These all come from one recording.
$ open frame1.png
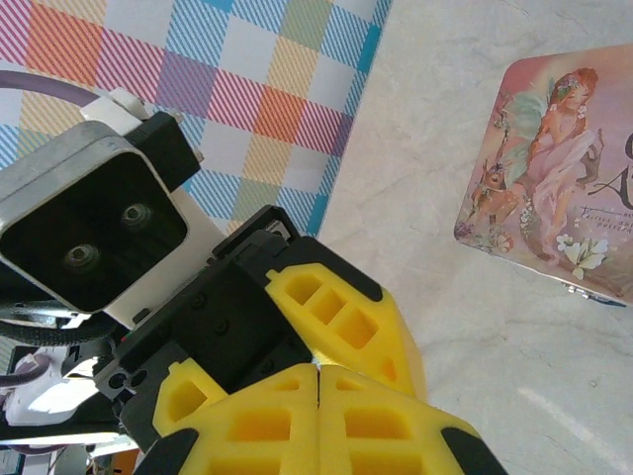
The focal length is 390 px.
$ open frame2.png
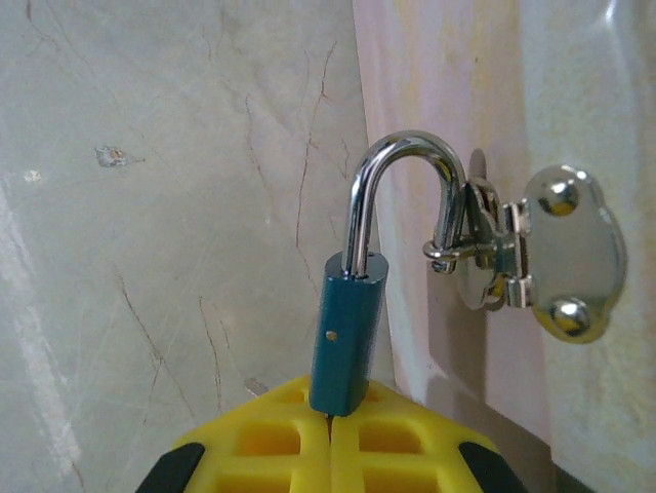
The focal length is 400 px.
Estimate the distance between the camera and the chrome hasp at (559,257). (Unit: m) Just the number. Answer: 0.051
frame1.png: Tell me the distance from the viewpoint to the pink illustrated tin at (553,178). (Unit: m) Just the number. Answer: 0.314
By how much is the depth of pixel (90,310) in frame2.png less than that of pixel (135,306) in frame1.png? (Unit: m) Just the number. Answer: 0.037
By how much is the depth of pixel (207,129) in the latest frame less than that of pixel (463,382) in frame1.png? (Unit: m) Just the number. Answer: 0.346
